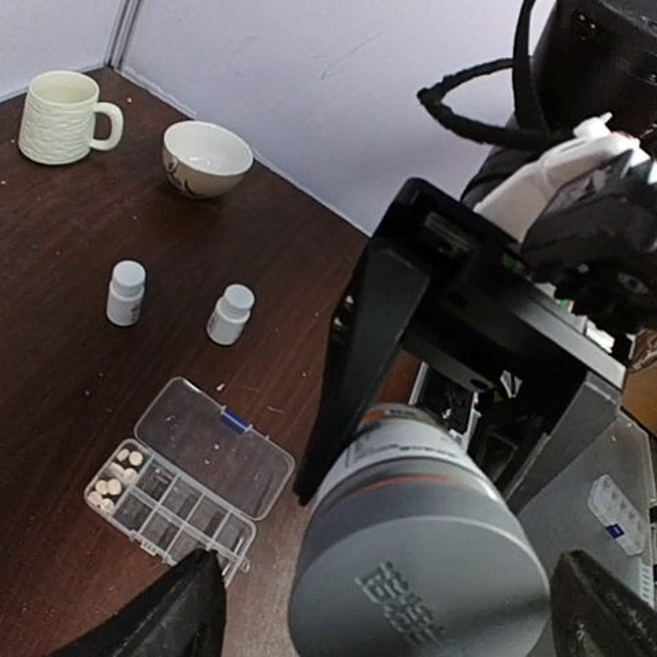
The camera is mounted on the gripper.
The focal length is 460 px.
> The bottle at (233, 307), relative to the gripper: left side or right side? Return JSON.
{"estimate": "left"}
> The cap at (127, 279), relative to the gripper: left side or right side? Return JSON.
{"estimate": "left"}
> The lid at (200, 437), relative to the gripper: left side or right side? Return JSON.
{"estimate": "left"}
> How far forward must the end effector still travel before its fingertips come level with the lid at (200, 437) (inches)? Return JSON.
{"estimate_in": 9.4}
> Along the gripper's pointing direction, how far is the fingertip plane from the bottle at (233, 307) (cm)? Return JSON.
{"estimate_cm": 31.6}
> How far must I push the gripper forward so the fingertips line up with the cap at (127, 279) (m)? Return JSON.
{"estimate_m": 0.276}
